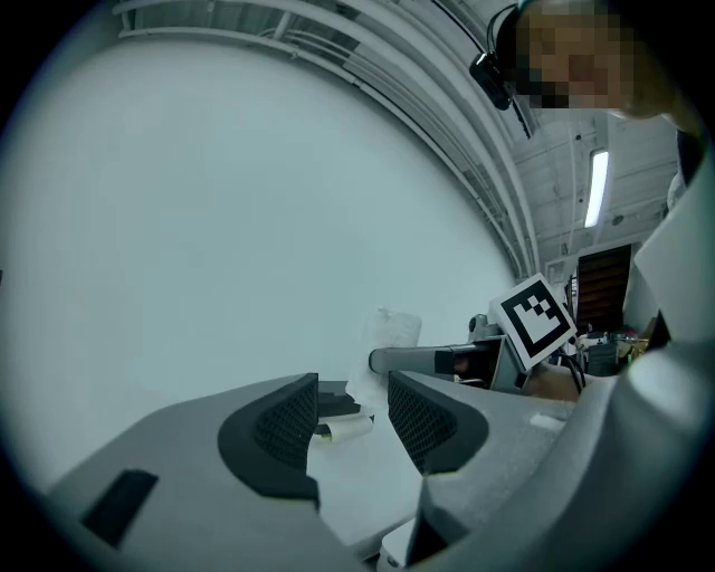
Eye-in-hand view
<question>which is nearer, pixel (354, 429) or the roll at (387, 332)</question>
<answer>roll at (387, 332)</answer>
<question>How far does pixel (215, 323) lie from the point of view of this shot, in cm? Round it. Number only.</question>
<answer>26</answer>
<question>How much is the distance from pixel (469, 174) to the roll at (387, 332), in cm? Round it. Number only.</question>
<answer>192</answer>
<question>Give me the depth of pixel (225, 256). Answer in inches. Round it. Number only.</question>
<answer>11</answer>
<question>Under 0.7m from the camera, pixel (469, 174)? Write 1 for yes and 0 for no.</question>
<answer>0</answer>
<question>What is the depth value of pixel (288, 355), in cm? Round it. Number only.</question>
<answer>33</answer>
